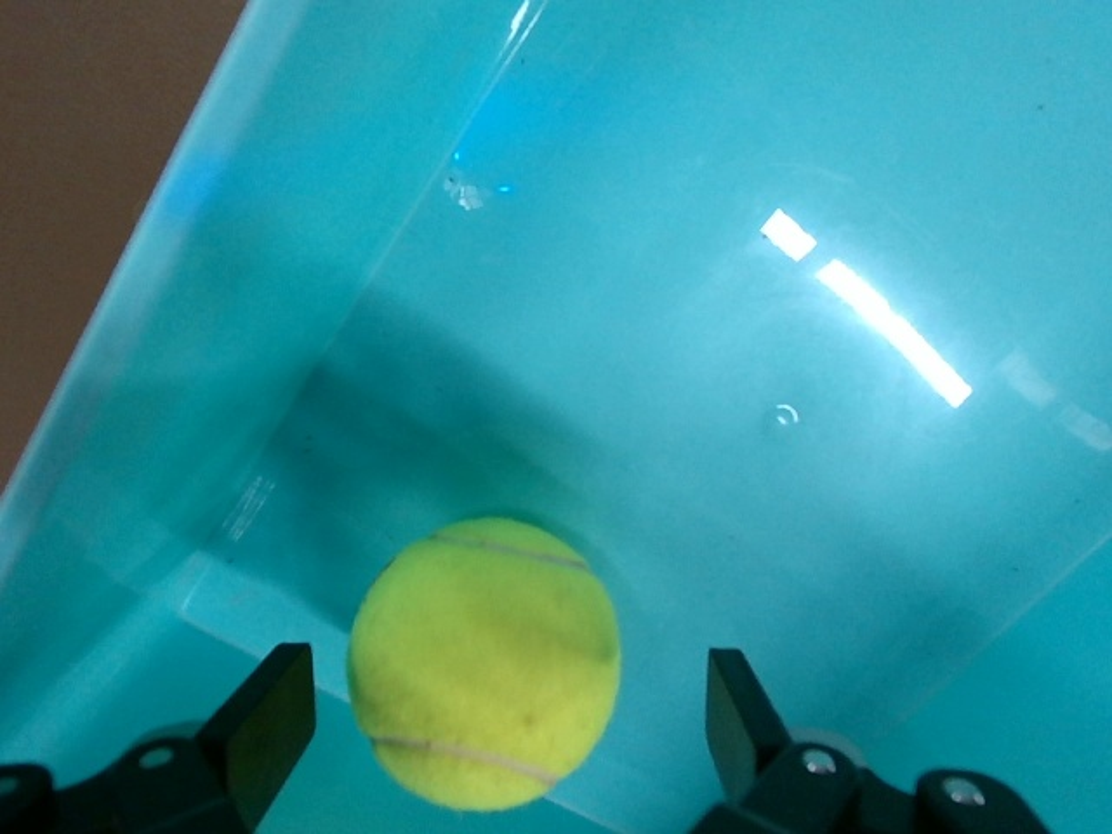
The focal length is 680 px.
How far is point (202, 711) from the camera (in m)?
0.181
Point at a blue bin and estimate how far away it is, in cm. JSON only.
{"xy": [730, 242], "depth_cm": 16.6}
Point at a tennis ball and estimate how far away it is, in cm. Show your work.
Location: (485, 662)
Edge pixels: (373, 753), (594, 576)
Size in the image = sqrt((594 - 373)^2 + (753 - 576)^2) = 283 px
Actual size ≈ 6.9 cm
Distance from the camera = focal length * actual size / size in the image = 680 * 6.9 / 283 = 16.6 cm
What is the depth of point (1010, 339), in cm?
17.8
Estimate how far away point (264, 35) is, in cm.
6.2
